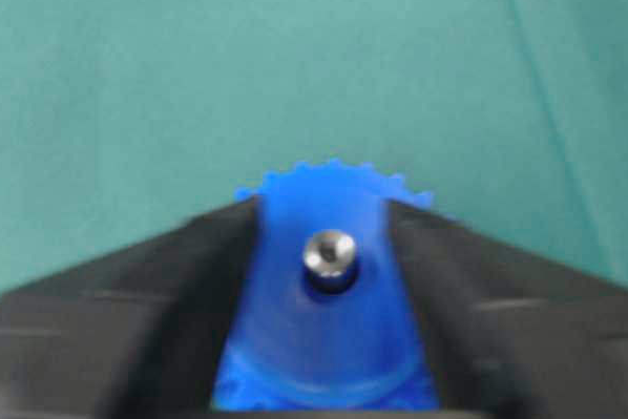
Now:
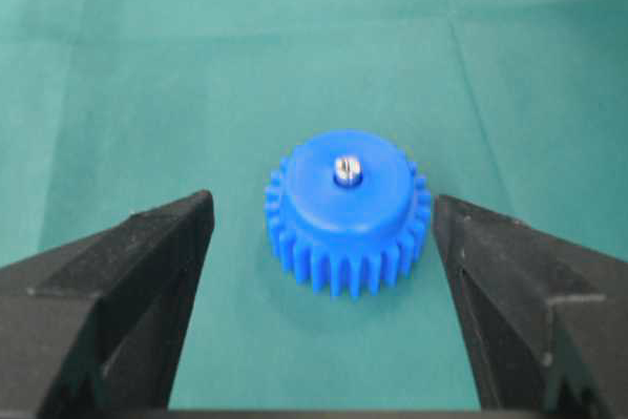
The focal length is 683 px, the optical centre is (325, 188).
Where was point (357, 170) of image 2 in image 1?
[348, 258]
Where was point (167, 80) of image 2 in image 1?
[41, 49]
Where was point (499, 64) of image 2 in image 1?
[573, 14]
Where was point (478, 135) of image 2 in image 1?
[546, 141]
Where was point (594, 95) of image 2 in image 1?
out of view
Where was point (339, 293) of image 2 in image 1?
out of view
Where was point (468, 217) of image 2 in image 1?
on the gripper
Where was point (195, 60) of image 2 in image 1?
[88, 14]
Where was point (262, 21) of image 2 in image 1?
out of view
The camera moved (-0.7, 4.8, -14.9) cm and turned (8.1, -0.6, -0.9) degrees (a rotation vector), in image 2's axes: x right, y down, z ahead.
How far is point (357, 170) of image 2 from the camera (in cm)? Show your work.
In image 1: (348, 258)
Lens distortion: small
Without the rotation = (348, 258) rotated by (-8.1, 0.6, 0.9) degrees = (354, 358)
Shift in y = 358 - 170 = 188 px
Pixels from centre = 358 - 188 = 170 px
Depth = (focal length * move down - pixels from centre * move ahead) / shift = (683 * 4.8 - 170 * (-14.9)) / 188 = (3278.4 - (-2533)) / 188 = 5811.4 / 188 = 30.9 cm
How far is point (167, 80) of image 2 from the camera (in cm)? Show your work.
In image 1: (41, 49)
Lens distortion: small
Without the rotation = (41, 49) rotated by (-8.1, 0.6, 0.9) degrees = (56, 143)
Shift in x = 56 - 167 = -111 px
Pixels from centre = 56 - 325 = -269 px
Depth = (focal length * move right - pixels from centre * move ahead) / shift = (683 * (-0.7) - (-269) * (-14.9)) / (-111) = (-478.1 - 4008.1) / (-111) = -4486.2 / (-111) = 40.4 cm
